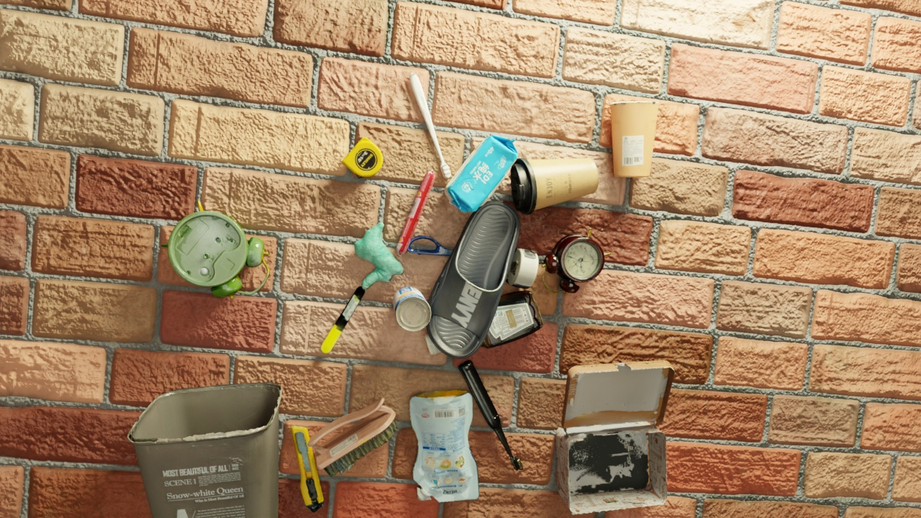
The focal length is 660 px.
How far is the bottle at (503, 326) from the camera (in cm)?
110.4
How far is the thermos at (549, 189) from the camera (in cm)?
108.3
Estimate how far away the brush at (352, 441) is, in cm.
107.8
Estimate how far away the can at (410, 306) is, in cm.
103.9
